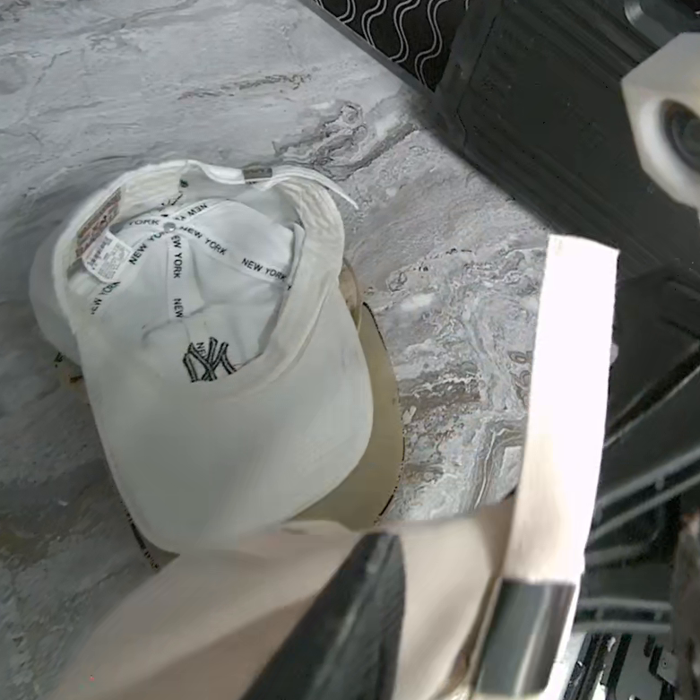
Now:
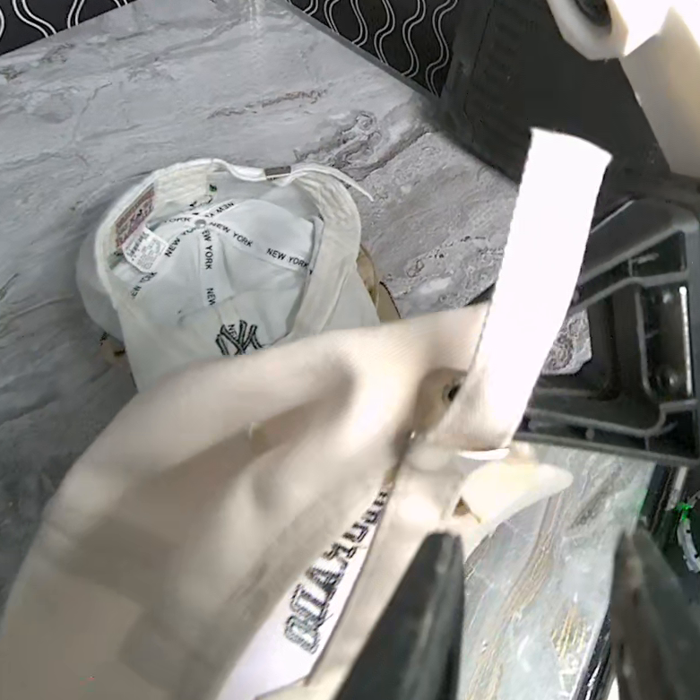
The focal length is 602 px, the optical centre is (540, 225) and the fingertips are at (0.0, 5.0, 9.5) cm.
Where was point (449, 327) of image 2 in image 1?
[509, 529]
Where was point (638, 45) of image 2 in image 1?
out of view
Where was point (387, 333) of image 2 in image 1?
[453, 539]
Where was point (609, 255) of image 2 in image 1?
out of view
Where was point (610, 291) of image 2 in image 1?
[699, 478]
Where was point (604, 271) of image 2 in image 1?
[696, 458]
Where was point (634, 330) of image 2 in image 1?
out of view
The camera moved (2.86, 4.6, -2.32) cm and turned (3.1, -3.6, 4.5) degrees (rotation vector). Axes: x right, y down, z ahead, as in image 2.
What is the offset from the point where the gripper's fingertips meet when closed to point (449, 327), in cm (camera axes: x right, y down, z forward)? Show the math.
Same point in image 1: (509, 529)
Lens distortion: small
Corrected for the turn = (509, 529) rotated by (-3.1, 3.6, -4.5) degrees = (572, 571)
Parallax in y = 571 - 327 = 244 px
Pixels from centre = 571 - 225 = 346 px
Depth = (focal length * move down - pixels from centre * move ahead) / parallax = (602 * 4.6 - 346 * (-2.32)) / 244 = (2769.2 - (-802.72)) / 244 = 3571.92 / 244 = 14.6 cm
Right of the camera ~ -2.2 cm
Down from the camera ~ 2.3 cm
Offset = (right, down, depth) - fingertips = (-2.2, 2.3, 14.6) - (0.0, 5.0, 9.5) = (-2.2, -2.7, 5.1) cm
Between the fingers? no
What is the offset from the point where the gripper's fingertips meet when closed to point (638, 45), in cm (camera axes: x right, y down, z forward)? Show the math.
Same point in image 1: out of view, so can't triangulate
Depth by eye ~ 15.6 cm
Right of the camera ~ 2.6 cm
Down from the camera ~ -4.4 cm
Offset = (right, down, depth) - fingertips = (2.6, -4.4, 15.6) - (0.0, 5.0, 9.5) = (2.6, -9.4, 6.1) cm
Between the fingers? no
